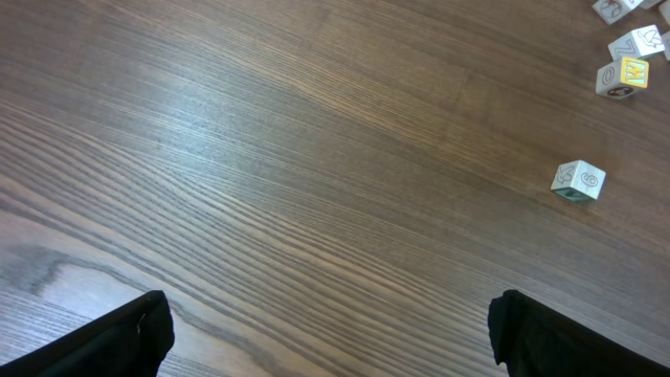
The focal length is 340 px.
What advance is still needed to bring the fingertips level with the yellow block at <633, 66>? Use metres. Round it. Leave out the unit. 0.30
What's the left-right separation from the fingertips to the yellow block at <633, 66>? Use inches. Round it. 12 to the right
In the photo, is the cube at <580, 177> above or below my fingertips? above
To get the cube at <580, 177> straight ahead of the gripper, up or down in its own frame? down
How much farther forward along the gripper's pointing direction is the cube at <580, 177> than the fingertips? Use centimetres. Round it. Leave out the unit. 23
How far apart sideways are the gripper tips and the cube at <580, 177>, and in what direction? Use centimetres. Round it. 24 to the right
